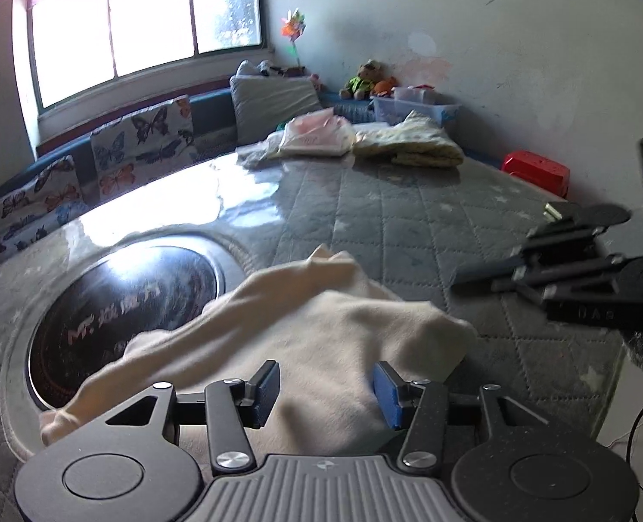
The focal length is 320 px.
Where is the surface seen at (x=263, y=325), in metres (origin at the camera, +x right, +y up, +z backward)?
(-0.038, -0.042, -0.203)

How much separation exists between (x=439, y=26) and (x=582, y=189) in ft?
3.760

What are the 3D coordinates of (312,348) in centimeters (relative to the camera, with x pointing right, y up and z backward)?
(-0.5, -4.9, -17.4)

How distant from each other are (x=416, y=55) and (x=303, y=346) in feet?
6.396

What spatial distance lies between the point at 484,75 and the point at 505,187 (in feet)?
4.419

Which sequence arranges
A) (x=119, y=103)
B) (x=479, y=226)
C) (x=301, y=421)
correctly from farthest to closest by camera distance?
(x=119, y=103) > (x=479, y=226) > (x=301, y=421)

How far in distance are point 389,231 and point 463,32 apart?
5.447 feet

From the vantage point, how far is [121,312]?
10.38 inches

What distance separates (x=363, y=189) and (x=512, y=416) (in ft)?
1.263

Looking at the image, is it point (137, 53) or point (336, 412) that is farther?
point (137, 53)

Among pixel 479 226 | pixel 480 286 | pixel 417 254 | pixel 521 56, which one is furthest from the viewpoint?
pixel 521 56

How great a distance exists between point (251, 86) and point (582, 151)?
1.887 meters

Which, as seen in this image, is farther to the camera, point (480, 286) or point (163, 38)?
point (163, 38)

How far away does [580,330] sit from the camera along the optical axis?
204 mm

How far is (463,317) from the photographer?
230 millimetres

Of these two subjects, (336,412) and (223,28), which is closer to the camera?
(336,412)

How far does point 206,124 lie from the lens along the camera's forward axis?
68.52 inches

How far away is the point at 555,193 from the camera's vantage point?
39.15 inches

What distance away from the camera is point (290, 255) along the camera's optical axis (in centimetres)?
31.1

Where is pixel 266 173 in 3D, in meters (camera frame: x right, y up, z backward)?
(-0.089, 0.144, -0.508)

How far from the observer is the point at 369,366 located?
158 mm

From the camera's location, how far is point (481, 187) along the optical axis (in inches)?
16.97

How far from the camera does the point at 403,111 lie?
148.5cm
